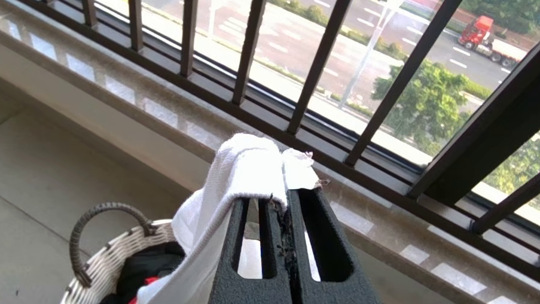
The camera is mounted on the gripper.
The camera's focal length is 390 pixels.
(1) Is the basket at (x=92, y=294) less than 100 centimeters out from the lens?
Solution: Yes.
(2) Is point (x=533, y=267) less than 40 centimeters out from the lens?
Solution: No.
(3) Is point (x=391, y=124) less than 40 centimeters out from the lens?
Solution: No.
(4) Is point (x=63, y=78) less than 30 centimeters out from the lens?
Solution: No.
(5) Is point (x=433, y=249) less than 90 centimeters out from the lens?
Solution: Yes.
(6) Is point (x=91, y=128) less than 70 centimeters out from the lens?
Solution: No.
